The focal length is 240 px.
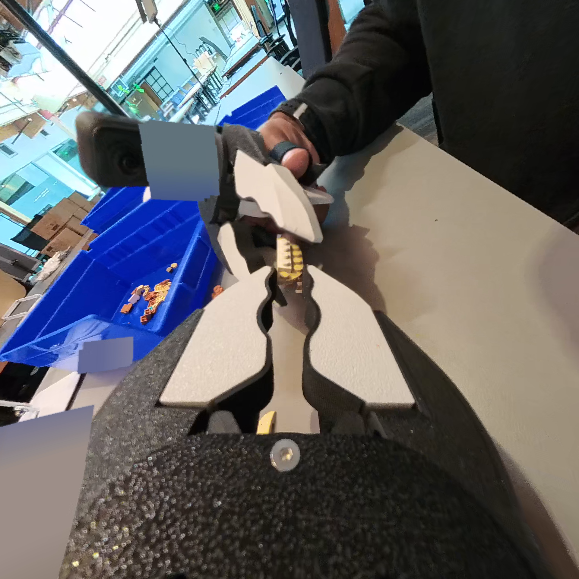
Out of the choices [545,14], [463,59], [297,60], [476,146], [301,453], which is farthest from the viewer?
[297,60]

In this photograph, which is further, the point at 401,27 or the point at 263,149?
the point at 401,27

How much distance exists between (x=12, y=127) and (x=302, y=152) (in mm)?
7955

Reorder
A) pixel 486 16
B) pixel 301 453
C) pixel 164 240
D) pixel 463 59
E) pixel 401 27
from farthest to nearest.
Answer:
pixel 164 240 → pixel 401 27 → pixel 463 59 → pixel 486 16 → pixel 301 453

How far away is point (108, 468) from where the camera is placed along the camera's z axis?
0.164 ft

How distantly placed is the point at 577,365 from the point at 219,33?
696.4 cm

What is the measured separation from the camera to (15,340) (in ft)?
1.140

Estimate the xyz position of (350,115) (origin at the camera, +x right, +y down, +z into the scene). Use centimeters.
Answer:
(6.5, -18.6, 25.9)

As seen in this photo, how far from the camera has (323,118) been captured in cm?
24.9

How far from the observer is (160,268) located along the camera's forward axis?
45.8 cm

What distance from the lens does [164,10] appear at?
432.4 centimetres

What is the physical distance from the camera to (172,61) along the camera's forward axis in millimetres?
4909

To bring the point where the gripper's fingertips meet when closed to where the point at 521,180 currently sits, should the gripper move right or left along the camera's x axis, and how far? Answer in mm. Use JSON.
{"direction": "right", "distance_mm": 169}

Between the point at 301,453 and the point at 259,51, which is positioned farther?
the point at 259,51

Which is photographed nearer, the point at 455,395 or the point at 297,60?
the point at 455,395

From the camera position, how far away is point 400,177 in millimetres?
245

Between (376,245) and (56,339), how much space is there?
1.071 feet

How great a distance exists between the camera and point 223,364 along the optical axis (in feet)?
0.237

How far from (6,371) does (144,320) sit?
1940 millimetres

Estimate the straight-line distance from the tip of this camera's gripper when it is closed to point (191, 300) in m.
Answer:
0.179

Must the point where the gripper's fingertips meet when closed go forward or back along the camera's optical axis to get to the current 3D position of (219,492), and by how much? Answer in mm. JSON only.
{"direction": "back", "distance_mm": 99}

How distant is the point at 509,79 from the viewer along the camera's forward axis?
15.5 cm

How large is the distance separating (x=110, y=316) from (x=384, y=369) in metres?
0.527

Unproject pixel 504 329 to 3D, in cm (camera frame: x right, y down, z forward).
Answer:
(11.8, 2.2, 13.4)

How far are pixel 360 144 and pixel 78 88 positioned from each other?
7.492 meters

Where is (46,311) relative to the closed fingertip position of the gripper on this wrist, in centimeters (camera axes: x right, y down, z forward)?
(-38.5, 4.7, 24.4)

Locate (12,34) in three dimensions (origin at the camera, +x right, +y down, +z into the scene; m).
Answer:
(-4.209, -3.875, 3.688)
